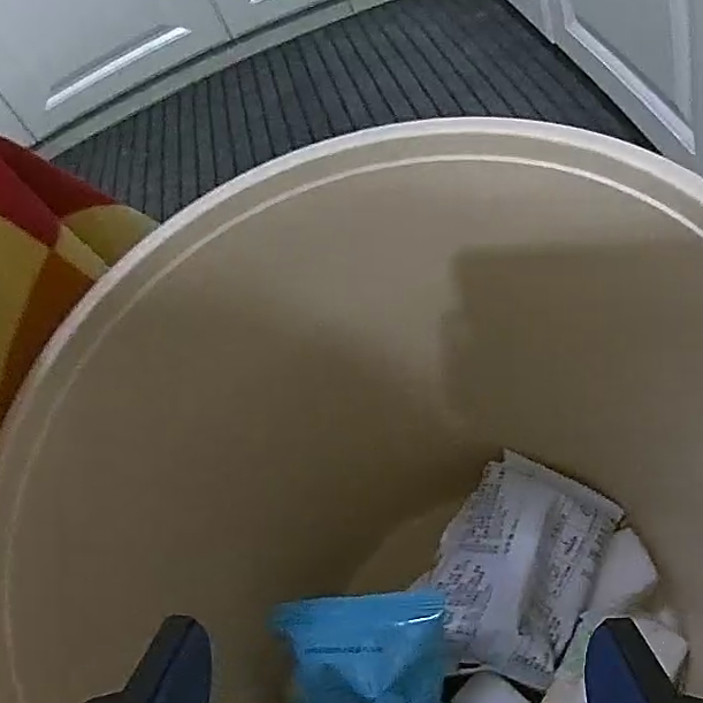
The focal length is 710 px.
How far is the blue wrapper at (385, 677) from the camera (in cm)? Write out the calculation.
Physical span ≈ 7.3 cm
Edges: (292, 686), (453, 672)
Span in pixels = √((453 − 292)² + (686 − 672)²) = 162 px
Depth = focal length × physical span / span in pixels = 710 × 7.3 / 162 = 32.0 cm
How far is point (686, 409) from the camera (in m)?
0.253
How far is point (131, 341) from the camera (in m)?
0.253
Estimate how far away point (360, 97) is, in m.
1.040
